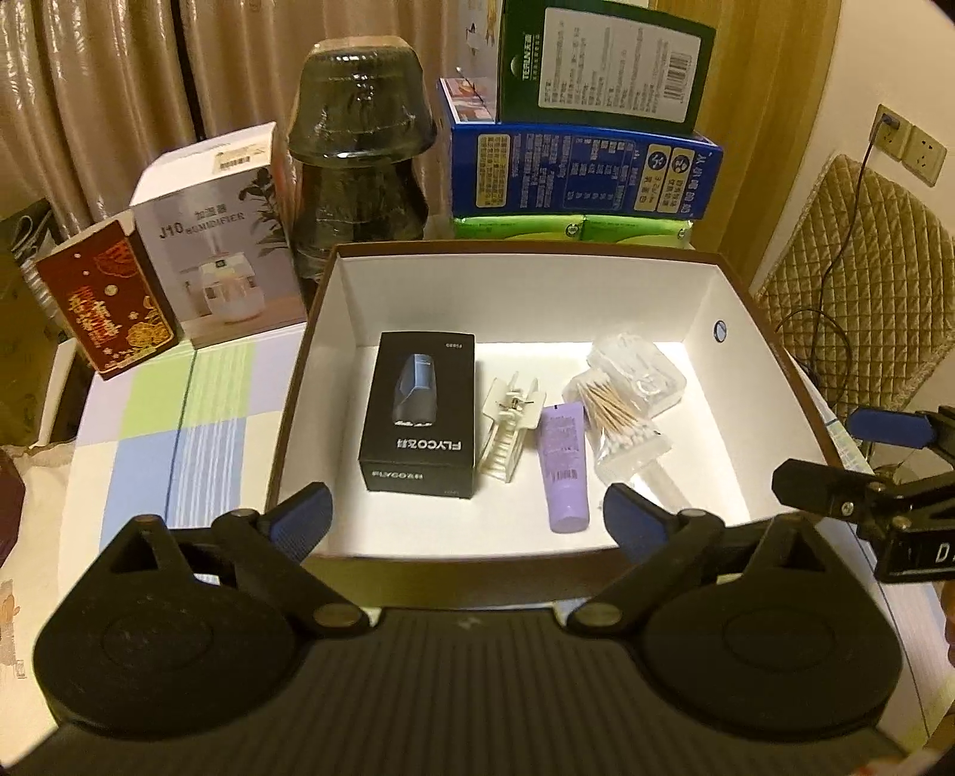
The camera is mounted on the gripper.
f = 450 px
The black FLYCO carton near column 419, row 416 is approximately 3.1 in in width.
The distance from the camera to the black FLYCO carton near column 419, row 416 comes out to 12.5 in.
